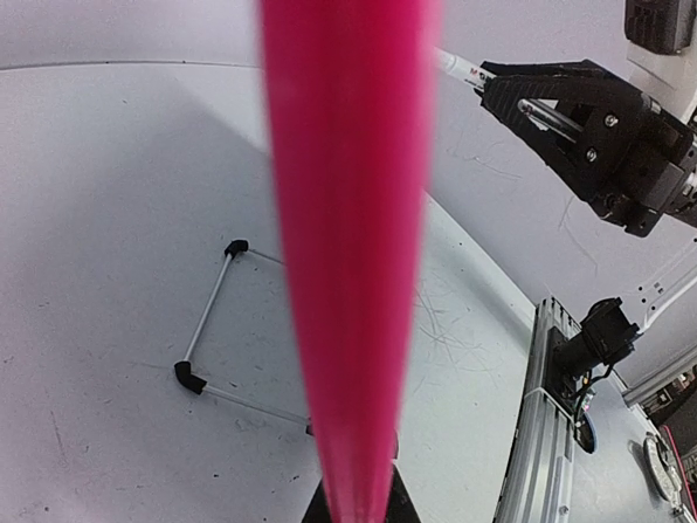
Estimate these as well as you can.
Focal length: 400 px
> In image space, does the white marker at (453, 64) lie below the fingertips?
No.
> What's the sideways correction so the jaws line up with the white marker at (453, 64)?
3.8 cm right, more or less.
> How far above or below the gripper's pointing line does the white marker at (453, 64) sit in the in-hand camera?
You need 10.3 cm up.
